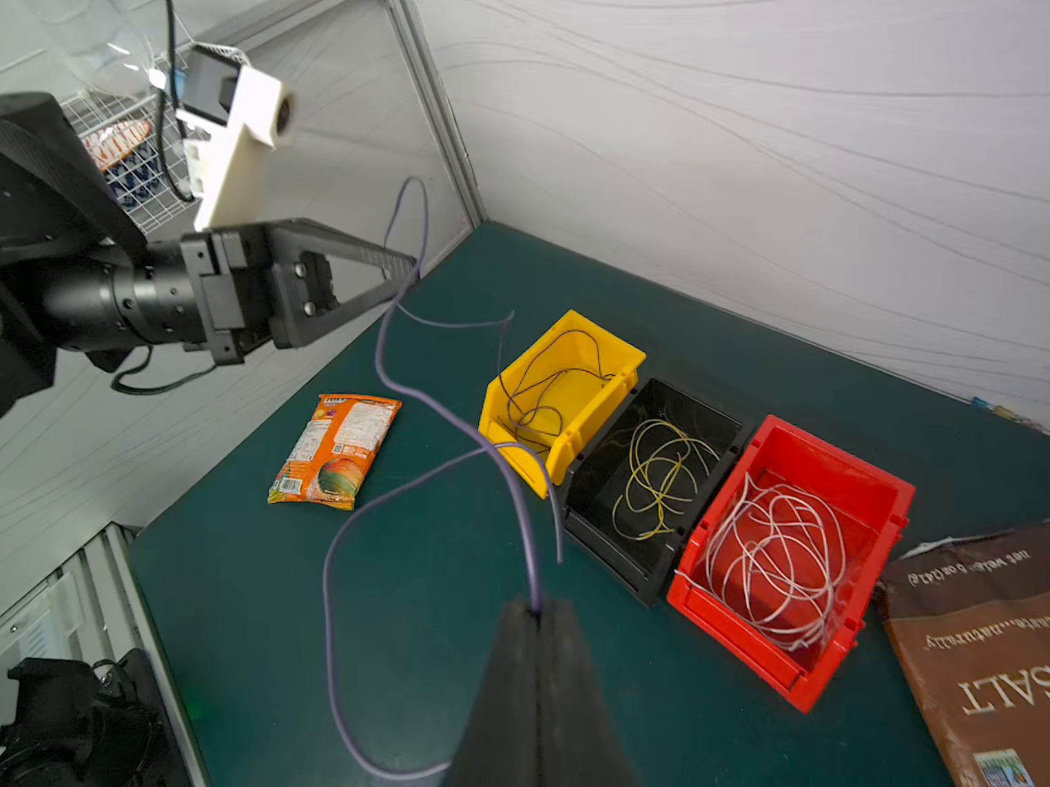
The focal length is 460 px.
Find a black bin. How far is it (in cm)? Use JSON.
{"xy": [593, 492], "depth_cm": 50.9}
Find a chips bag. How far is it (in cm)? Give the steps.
Location: (331, 458)
Endpoints: (310, 501), (359, 395)
Apparent span = √((359 − 310)² + (501 − 395)²) = 117 px
Physical span ≈ 14.8 cm
Distance from the camera = focal length × physical span ÷ apparent span = 460 × 14.8 ÷ 117 = 58.2 cm
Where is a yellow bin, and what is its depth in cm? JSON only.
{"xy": [561, 389], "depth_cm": 60.4}
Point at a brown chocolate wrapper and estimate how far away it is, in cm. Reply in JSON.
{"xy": [1044, 690], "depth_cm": 32.8}
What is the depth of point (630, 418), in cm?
50.4
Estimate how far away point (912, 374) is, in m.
0.539
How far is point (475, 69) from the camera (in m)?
0.737
